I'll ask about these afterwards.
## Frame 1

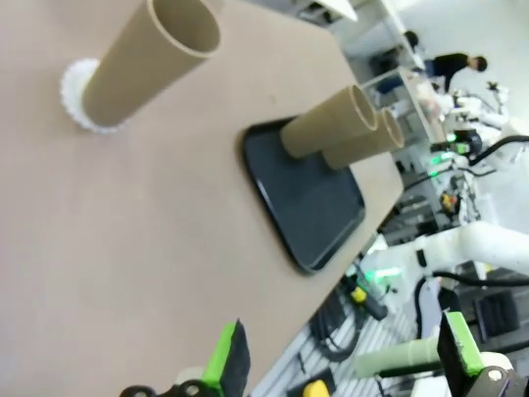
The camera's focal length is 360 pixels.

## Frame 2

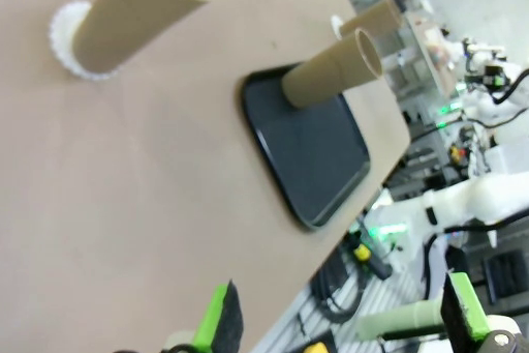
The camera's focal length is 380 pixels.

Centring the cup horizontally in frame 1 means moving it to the left.
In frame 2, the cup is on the right.
